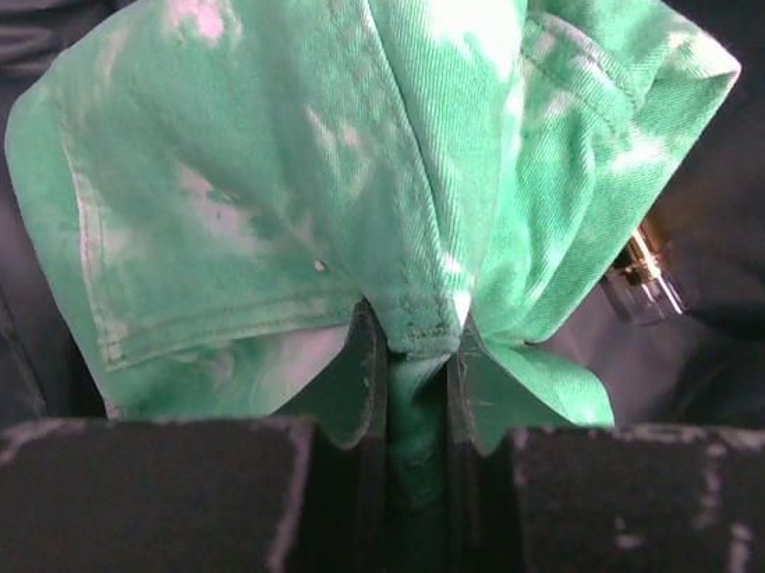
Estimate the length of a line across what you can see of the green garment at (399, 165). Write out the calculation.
Actual size ≈ 17.4 cm
Edge pixels: (6, 134), (663, 187)
Size in pixels = √((663 - 6)² + (187 - 134)²) = 659 px
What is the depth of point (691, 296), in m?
0.268
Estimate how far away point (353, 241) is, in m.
0.114
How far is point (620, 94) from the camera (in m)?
0.123
